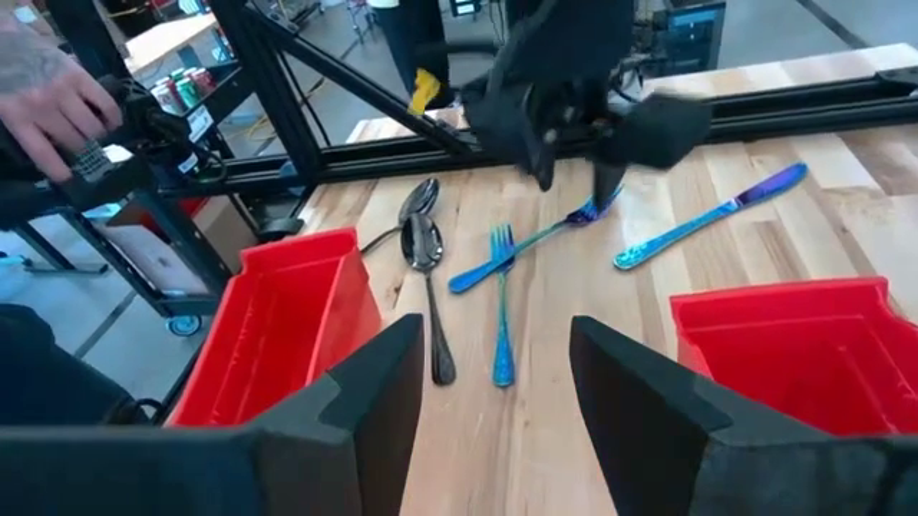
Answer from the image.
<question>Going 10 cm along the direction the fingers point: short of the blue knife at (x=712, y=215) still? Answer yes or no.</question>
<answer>Yes.</answer>
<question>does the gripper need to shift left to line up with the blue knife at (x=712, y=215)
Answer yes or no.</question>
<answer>No.</answer>
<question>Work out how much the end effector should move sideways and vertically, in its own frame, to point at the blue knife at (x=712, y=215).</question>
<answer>22.7 cm to the right and 6.2 cm down.</answer>
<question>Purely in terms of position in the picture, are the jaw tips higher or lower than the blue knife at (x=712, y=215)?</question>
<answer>Lower.</answer>
